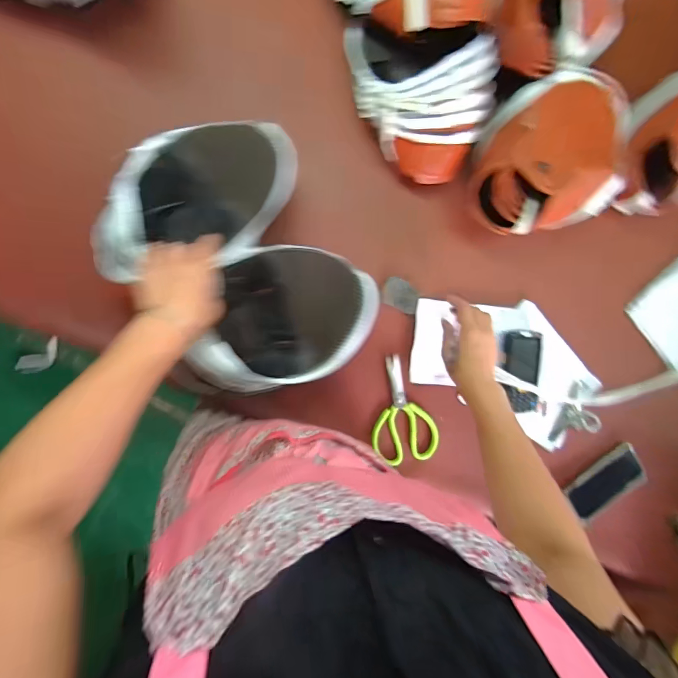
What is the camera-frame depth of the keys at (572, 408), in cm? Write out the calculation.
Edge pixels: (583, 381), (550, 440)
Physical span parallel to the image plane ≈ 12.3 cm
Apparent span = √((583 − 550)² + (440 − 381)²) = 68 px
Focal length ≈ 380 px
Distance = focal length × physical span / apparent span = 380 × 12.3 / 68 = 68.7 cm
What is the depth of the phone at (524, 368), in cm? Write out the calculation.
Edge pixels: (522, 330), (518, 413)
Physical span parallel to the image plane ≈ 14.5 cm
Apparent span = √((522 − 518)² + (413 − 330)²) = 83 px
Distance = focal length × physical span / apparent span = 380 × 14.5 / 83 = 66.4 cm
